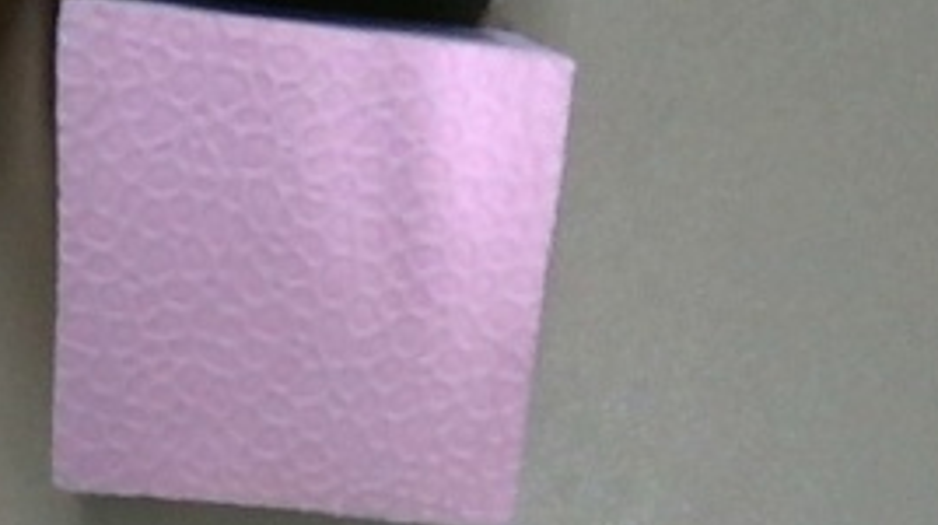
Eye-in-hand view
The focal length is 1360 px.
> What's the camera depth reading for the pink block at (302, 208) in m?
0.161 metres.
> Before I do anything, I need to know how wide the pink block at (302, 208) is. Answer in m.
0.058 metres.
